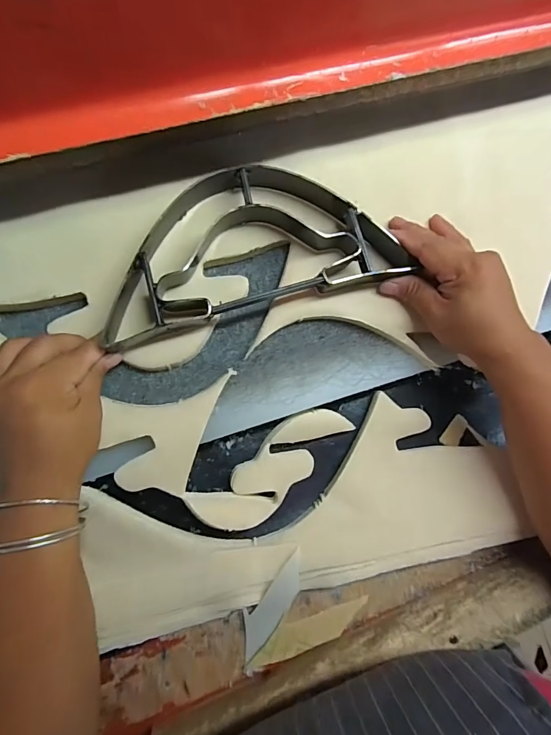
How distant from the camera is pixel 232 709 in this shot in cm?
31.1

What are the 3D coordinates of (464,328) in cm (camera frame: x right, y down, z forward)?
(15.4, -3.2, 33.5)

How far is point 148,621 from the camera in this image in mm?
336

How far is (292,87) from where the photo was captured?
30.2 centimetres

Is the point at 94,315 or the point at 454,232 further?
the point at 454,232

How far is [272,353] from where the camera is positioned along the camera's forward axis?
36.6 centimetres

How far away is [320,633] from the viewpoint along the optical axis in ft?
1.15

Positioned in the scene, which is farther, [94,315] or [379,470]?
[379,470]

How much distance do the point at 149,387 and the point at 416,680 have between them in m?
0.27

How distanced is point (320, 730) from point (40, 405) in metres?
0.25

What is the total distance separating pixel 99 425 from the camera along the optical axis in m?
0.31

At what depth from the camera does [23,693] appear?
25.4 cm

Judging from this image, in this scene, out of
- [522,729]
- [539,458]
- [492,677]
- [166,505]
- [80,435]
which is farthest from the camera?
[166,505]

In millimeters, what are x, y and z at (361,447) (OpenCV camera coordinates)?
(81, 75, 386)

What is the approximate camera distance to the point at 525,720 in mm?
197

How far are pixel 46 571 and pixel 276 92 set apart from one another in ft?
1.22

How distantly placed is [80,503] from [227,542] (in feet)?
0.41

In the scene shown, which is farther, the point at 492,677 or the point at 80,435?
the point at 80,435

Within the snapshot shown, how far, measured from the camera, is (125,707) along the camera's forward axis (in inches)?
12.86

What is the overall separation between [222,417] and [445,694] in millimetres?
233

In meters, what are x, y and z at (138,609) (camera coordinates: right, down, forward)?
(-0.112, 0.198, 0.336)

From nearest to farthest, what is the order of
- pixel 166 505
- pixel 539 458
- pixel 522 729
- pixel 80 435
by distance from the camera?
pixel 522 729 < pixel 80 435 < pixel 539 458 < pixel 166 505

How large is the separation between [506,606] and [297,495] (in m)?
0.19
